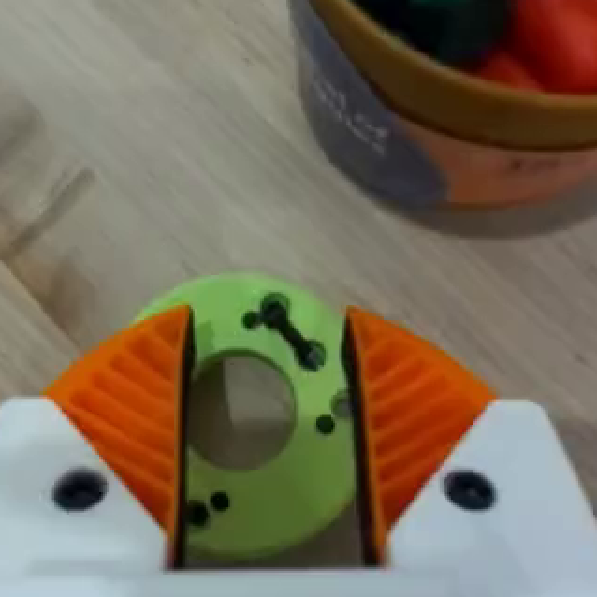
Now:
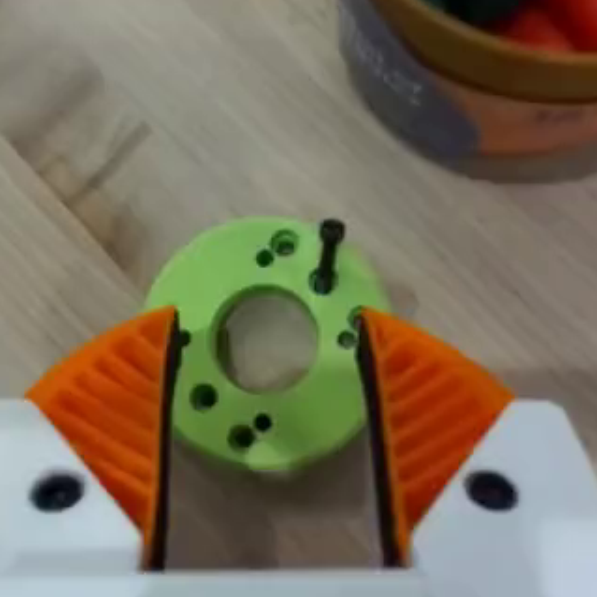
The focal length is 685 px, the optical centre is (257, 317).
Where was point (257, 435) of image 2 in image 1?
[213, 514]
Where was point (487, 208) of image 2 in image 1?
[454, 263]
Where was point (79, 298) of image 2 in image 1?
[13, 361]
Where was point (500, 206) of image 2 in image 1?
[468, 261]
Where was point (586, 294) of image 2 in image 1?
[560, 355]
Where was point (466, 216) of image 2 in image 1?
[433, 271]
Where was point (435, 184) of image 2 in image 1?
[399, 237]
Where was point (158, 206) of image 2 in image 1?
[102, 260]
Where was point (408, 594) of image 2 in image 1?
on the gripper
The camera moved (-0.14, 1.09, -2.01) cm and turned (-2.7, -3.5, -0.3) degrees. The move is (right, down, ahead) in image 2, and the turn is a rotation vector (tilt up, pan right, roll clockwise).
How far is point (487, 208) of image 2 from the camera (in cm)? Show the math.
Same point in image 1: (454, 263)
Lens distortion: small
Without the rotation = (454, 263) rotated by (2.7, 3.5, 0.3) degrees = (502, 230)
Shift in y = 230 − 208 = 22 px
Pixels from centre = 230 − 317 = -87 px
Depth = (focal length × move down − pixels from centre × move ahead) / shift = (685 × 1.09 − (-87) × (-2.01)) / 22 = (746.65 − 174.87) / 22 = 571.78 / 22 = 26.0 cm
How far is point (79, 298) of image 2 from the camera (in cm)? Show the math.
Same point in image 1: (13, 361)
Lens distortion: small
Without the rotation = (13, 361) rotated by (2.7, 3.5, 0.3) degrees = (59, 327)
Shift in y = 327 − 298 = 29 px
Pixels from centre = 327 − 317 = 10 px
Depth = (focal length × move down − pixels from centre × move ahead) / shift = (685 × 1.09 − 10 × (-2.01)) / 29 = (746.65 − (-20.1)) / 29 = 766.75 / 29 = 26.4 cm
